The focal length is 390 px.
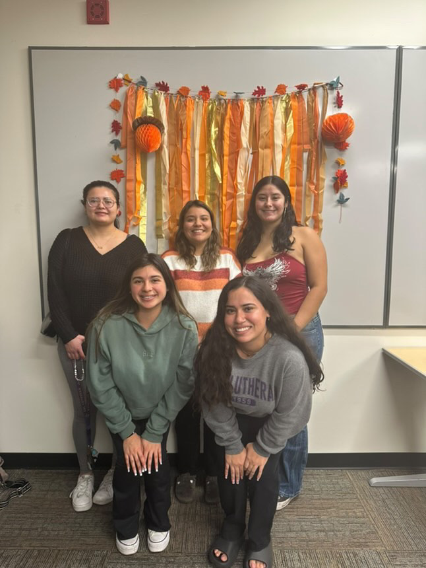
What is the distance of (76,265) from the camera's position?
1.95 m

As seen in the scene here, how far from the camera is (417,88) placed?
2031 mm

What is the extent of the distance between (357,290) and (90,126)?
66.2 inches

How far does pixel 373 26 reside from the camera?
6.61 feet

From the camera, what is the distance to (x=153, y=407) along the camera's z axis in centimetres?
168

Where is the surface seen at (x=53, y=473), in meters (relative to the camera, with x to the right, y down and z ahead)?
(-0.92, 1.09, 2.26)

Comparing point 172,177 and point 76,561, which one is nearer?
point 76,561

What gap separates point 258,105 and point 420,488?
2.20 metres

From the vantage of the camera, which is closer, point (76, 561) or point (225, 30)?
point (76, 561)

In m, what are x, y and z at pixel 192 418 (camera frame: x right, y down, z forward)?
(-0.10, 0.69, 2.03)

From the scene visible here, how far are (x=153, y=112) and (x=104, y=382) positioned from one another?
1375 millimetres

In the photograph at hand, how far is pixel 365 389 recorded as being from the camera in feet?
7.41

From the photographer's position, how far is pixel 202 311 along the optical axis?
6.15 feet

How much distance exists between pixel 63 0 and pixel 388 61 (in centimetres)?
169

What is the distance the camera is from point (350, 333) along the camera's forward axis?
7.27 feet

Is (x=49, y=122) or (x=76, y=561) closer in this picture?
(x=76, y=561)

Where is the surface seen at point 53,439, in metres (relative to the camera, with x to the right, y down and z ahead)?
(-0.94, 0.91, 2.30)

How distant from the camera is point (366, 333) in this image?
7.27 feet

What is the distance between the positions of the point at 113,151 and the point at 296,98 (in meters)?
0.99

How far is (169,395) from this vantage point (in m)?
1.66

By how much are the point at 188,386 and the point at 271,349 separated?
399mm
